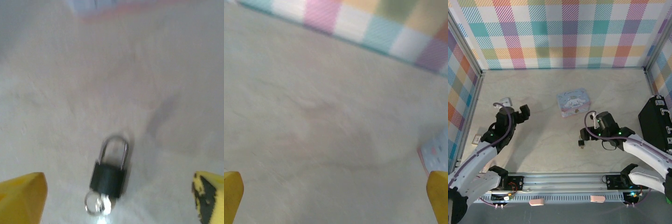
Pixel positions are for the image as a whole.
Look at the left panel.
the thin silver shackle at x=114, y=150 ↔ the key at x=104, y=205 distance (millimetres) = 55
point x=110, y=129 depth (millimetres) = 193
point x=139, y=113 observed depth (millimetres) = 184
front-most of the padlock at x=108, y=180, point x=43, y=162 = padlock at x=108, y=180
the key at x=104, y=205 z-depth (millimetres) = 182
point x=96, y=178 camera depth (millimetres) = 177
